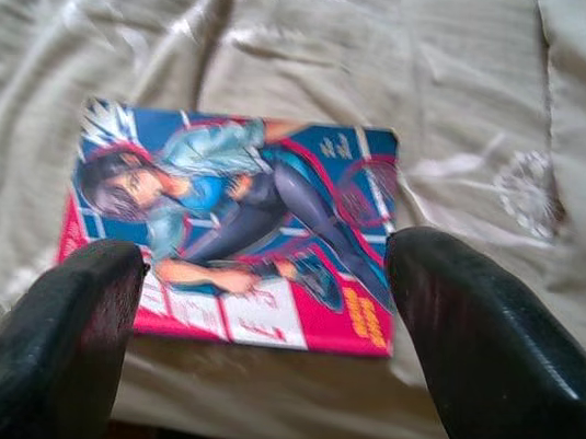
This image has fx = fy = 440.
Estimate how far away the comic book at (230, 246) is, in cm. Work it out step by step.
Actual span: about 13.4 cm
Opposite edges: (221, 341), (244, 117)
Span in pixels = sqrt((244 - 221)^2 + (341 - 117)^2) = 225 px
Depth = focal length * actual span / span in pixels = 440 * 13.4 / 225 = 26.2 cm
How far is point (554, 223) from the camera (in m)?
0.25
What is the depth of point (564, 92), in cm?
25.6
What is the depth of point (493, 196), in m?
0.26
